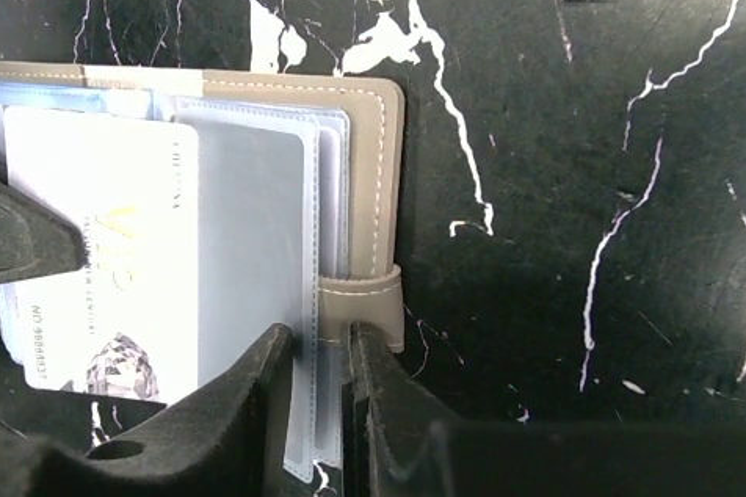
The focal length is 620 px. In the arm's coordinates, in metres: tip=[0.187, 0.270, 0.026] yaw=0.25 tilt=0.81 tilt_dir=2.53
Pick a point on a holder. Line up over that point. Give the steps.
Holder: pixel (362, 149)
Going straight down, the gripper lands at: (318, 332)
Error right in the image ≈ 0.008 m
Error up in the image ≈ 0.043 m
Image right, in the arm's axes = (cos(yaw), sin(yaw)) = (cos(0.25), sin(0.25)) = (0.969, 0.247)
Image up, in the arm's axes = (-sin(yaw), cos(yaw)) = (-0.247, 0.969)
Move = error right * image right + error up * image up = 0.008 * (0.969, 0.247) + 0.043 * (-0.247, 0.969) = (-0.003, 0.044) m
New position = tip + move = (0.187, 0.270) + (-0.003, 0.044) = (0.184, 0.314) m
Distance to move = sqrt((-0.003)^2 + 0.044^2) = 0.044 m
Lined up to begin with (within 0.02 m)? 0.044 >= 0.02, so no
